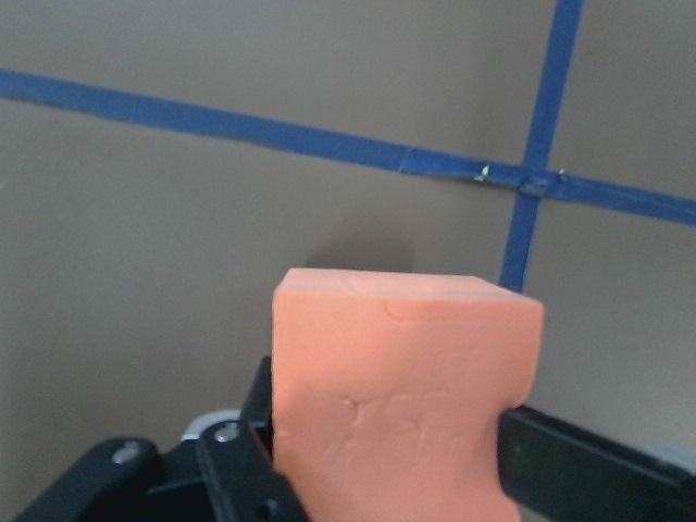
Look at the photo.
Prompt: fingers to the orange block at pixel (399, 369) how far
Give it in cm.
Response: 3.9 cm

